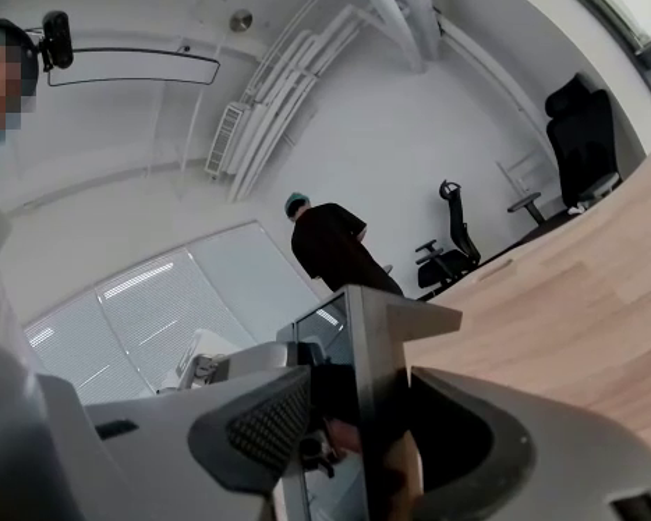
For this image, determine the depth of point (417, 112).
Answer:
1.68 metres
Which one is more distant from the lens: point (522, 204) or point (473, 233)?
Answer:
Point (473, 233)
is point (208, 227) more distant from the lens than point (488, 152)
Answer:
Yes
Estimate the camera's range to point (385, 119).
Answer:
1.88 metres
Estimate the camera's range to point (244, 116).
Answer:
1.97 metres
